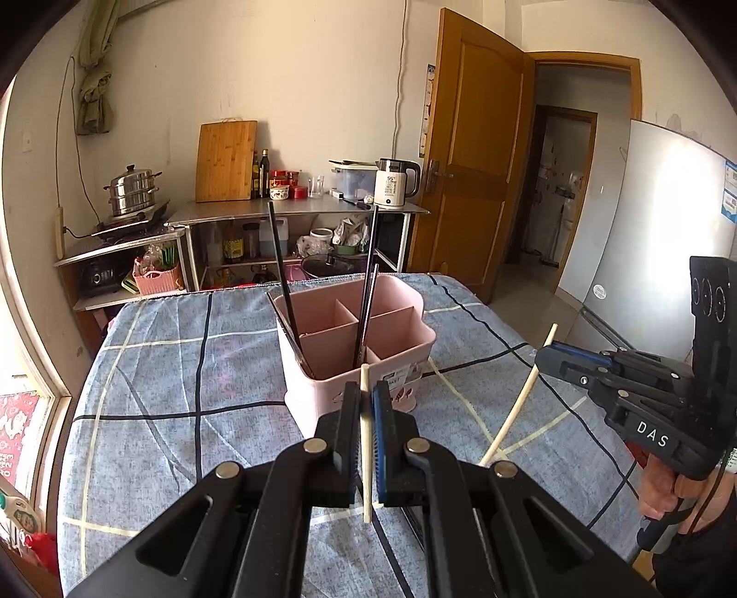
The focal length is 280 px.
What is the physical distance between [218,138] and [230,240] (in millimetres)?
558

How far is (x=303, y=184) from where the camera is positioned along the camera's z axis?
4.641ft

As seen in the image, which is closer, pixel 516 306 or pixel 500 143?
pixel 500 143

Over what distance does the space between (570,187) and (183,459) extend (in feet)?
14.361

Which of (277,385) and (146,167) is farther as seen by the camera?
(146,167)

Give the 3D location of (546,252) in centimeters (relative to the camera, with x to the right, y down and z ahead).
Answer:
(251.4, -88.5, 327.9)

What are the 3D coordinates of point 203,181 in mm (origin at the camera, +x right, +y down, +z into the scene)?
(-819, -689, 1156)

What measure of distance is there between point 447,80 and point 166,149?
1.482 metres

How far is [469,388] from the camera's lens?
14.58 inches

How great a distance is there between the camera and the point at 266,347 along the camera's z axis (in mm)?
394

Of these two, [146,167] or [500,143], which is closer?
[146,167]

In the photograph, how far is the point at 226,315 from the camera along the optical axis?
0.455m

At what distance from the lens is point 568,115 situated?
1749 mm

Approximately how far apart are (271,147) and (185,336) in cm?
127.6

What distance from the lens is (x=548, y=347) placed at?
0.153 metres

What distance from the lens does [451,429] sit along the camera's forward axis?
0.309 metres

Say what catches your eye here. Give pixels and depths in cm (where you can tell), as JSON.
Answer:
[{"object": "pink basket", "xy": [318, 364], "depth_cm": 26.6}, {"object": "pale wooden chopstick", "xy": [365, 442]}, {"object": "worktop", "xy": [152, 396], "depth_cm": 28.4}]

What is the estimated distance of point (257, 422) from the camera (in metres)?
0.291
